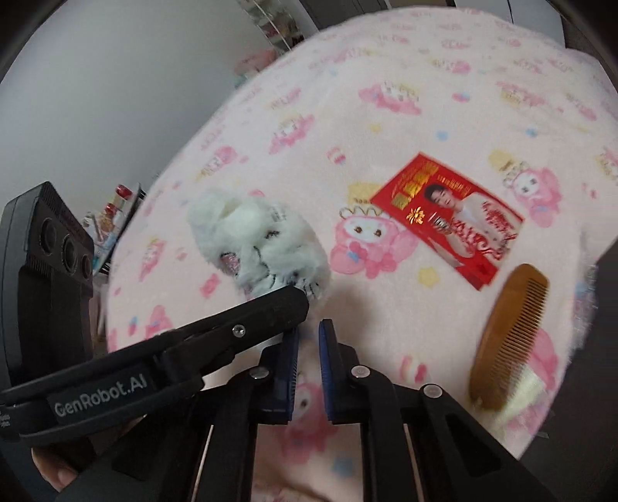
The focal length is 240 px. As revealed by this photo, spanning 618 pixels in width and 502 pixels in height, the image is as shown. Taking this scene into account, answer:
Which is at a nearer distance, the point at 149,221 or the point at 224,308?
the point at 224,308

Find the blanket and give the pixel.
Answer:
(386,58)

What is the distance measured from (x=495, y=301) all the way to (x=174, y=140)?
192.7cm

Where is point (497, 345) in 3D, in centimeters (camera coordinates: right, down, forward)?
(14.7, 6.2, 13.1)

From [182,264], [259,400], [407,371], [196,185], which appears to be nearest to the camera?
[259,400]

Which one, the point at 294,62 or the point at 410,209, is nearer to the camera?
the point at 410,209

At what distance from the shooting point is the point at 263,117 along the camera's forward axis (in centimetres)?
40.0

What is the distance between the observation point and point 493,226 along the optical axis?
165 mm

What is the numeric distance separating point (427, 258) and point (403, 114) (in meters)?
0.195

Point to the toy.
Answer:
(259,247)

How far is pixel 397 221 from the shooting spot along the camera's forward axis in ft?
0.679

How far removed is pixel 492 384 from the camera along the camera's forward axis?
4.75 inches

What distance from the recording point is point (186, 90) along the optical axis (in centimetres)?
126.3

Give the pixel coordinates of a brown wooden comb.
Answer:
[510,336]

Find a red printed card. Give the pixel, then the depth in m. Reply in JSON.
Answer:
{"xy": [448, 220], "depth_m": 0.185}

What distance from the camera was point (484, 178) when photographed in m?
0.182

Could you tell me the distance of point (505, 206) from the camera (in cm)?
16.5

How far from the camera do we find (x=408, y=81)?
26.5cm

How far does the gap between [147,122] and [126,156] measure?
0.939 ft

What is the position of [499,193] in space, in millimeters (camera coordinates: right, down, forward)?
(193, -71, 171)

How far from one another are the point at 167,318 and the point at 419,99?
0.456 m
